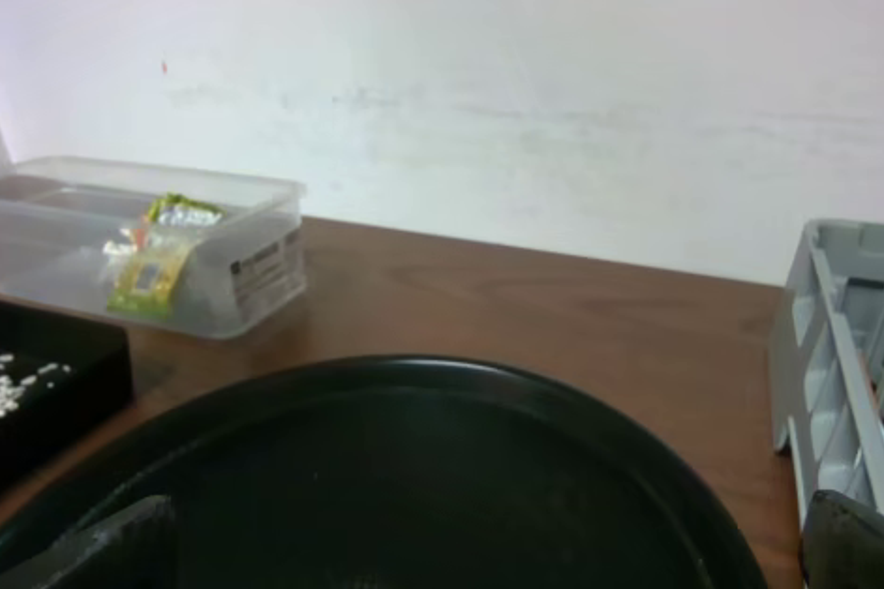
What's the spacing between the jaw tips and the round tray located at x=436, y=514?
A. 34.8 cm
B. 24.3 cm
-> B.
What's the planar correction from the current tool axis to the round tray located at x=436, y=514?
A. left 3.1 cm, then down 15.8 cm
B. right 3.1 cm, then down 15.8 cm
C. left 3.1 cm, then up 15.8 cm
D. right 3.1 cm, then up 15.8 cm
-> A.
